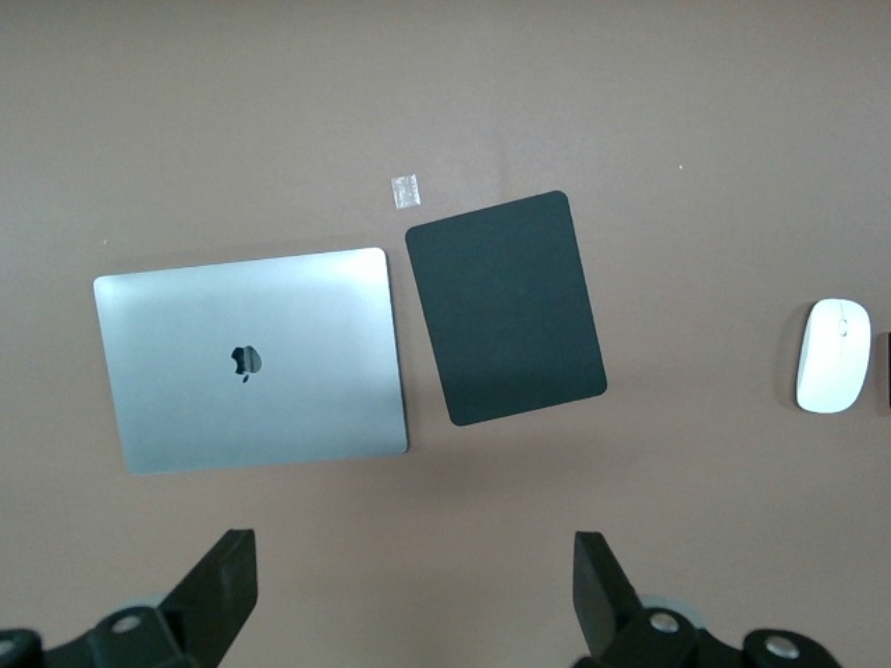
### Find the left/right offset of the closed silver laptop located at [251, 361] relative to the tips of the gripper. Tell me briefly.
192 millimeters left, roughly.

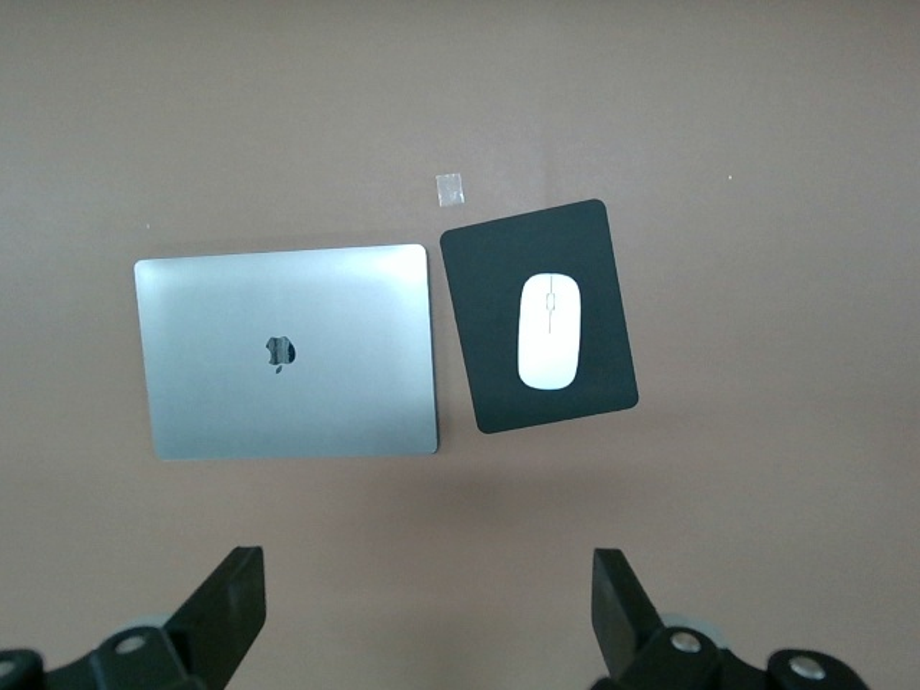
### Find the left/right offset of the white mouse located at [548, 332] relative to the tips of the gripper. Tell me briefly.
92 millimeters right, roughly.

